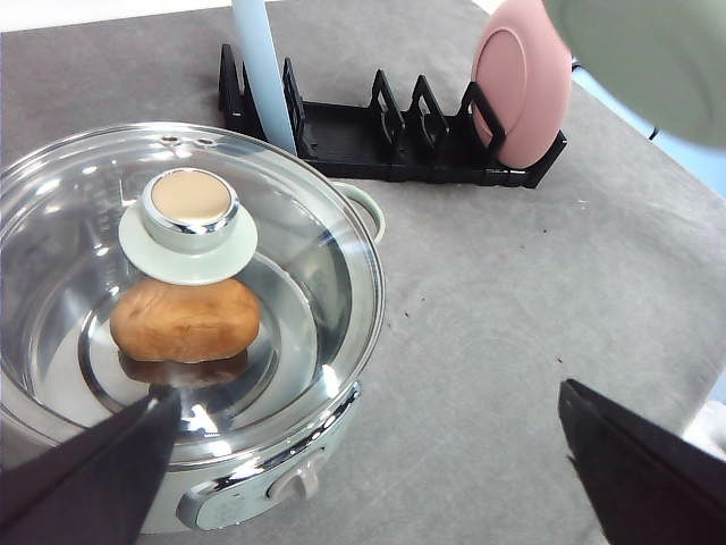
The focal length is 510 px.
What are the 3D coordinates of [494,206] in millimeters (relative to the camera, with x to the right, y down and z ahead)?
(149, -84, 660)

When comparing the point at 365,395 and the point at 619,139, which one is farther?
the point at 619,139

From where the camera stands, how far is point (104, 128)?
1.140 ft

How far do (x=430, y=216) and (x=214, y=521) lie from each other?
41.1 centimetres

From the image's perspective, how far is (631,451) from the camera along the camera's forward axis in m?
0.084

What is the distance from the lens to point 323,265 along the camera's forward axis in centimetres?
39.5

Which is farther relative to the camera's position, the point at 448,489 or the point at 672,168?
the point at 672,168

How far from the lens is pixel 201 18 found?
723 mm

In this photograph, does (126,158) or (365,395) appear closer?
(126,158)

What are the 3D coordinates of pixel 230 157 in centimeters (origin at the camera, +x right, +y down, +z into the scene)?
(-10.7, -8.4, 37.8)

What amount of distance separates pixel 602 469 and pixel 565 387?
1.7 cm

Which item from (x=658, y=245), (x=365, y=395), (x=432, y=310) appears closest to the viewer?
(x=365, y=395)

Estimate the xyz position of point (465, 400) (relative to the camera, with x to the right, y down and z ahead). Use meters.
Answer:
(0.081, 0.117, 0.472)

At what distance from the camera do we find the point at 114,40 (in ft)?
2.092

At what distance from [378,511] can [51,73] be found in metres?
0.569

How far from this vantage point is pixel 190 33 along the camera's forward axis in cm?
69.4

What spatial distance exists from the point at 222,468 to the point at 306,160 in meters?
0.390

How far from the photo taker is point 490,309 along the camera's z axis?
550 millimetres

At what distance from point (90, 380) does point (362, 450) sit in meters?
0.206

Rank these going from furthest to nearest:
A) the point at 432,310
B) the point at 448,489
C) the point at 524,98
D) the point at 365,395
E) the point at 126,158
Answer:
the point at 524,98 → the point at 432,310 → the point at 365,395 → the point at 448,489 → the point at 126,158

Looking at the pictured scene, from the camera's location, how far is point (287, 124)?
1.613 ft

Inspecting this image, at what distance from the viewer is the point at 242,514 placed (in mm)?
301

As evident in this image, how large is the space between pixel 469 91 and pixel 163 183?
510 millimetres
